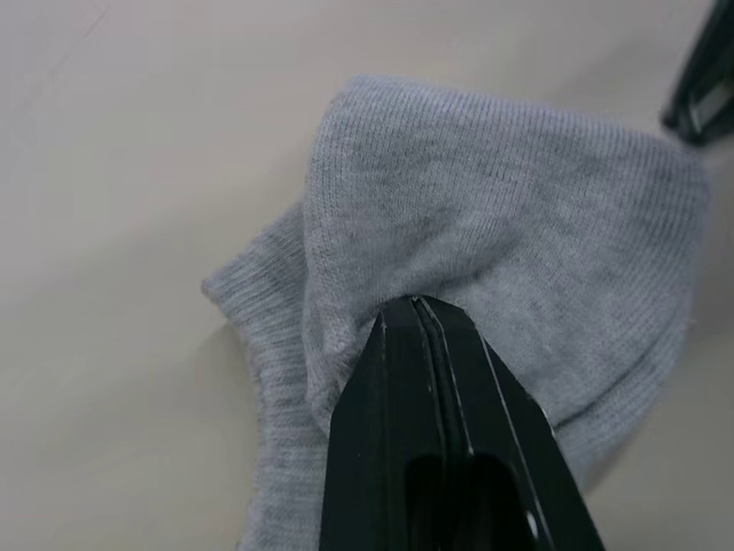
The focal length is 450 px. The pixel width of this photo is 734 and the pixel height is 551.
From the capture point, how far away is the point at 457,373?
6.6 centimetres

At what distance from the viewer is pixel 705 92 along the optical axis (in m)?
0.08

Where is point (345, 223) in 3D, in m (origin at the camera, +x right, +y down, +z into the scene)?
(-0.004, -0.010, 0.092)

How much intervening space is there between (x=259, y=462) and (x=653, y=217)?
0.300 ft

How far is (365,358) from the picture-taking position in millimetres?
73

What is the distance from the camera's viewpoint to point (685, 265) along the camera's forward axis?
0.286 feet

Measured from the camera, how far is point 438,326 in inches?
2.93

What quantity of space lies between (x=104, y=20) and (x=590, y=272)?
243 millimetres

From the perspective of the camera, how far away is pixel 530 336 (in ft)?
0.29

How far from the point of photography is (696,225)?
0.288ft

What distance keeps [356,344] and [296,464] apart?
0.97 inches

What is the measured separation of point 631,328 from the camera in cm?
8.7

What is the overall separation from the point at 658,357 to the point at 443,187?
53mm

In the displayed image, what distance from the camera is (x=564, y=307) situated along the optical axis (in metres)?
0.09

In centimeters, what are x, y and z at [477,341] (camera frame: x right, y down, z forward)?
(1.8, 1.1, 7.2)

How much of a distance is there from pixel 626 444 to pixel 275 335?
71mm

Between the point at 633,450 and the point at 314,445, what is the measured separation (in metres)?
0.06

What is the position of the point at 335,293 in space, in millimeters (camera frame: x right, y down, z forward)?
(-5, 4, 88)
